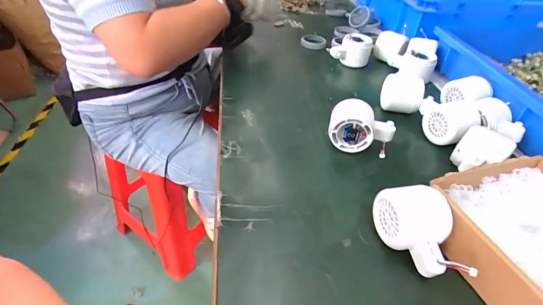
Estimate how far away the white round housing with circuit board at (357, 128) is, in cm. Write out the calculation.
Edges: (330, 116), (391, 140)
Physical size ≈ 9.1 cm
Apparent size = √((391 - 330)² + (140 - 116)²) = 66 px
Focal length ≈ 310 px
Depth = focal length × physical size / apparent size = 310 × 9.1 / 66 = 42.7 cm
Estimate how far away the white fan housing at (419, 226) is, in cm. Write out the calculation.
Edges: (378, 193), (477, 274)
Physical size ≈ 12.3 cm
Apparent size = √((477 - 378)² + (274 - 193)²) = 128 px
Depth = focal length × physical size / apparent size = 310 × 12.3 / 128 = 29.8 cm
